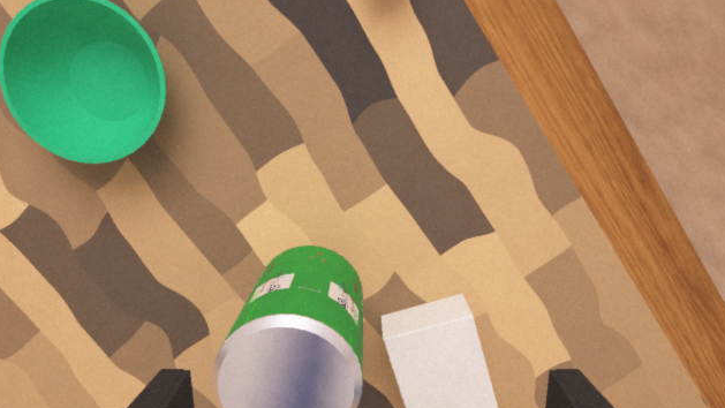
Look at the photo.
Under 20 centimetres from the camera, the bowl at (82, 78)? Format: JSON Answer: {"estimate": false}
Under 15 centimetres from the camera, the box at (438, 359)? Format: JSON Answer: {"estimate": false}
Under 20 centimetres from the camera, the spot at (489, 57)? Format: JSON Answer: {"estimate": false}
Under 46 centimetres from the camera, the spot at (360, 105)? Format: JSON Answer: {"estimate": true}
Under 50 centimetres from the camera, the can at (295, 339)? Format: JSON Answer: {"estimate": true}
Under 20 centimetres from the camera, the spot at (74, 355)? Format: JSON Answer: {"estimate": false}
